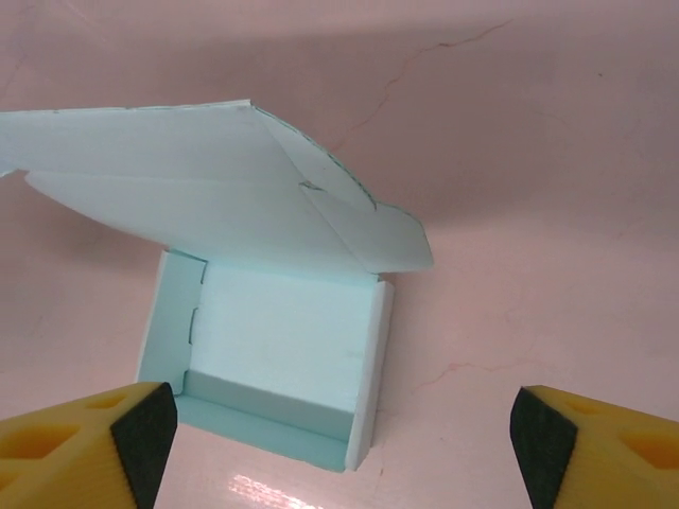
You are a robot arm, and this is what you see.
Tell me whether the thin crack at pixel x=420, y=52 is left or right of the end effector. Right
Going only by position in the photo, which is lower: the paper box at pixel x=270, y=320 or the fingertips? The fingertips
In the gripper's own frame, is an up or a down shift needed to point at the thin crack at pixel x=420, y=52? Up
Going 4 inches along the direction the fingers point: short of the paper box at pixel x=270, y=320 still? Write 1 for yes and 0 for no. 1
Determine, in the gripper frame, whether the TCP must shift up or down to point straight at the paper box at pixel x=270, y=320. Down
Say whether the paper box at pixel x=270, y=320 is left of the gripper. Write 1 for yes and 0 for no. 1
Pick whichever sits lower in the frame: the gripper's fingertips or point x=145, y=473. Point x=145, y=473
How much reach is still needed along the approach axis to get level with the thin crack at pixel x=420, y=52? Around 250 millimeters
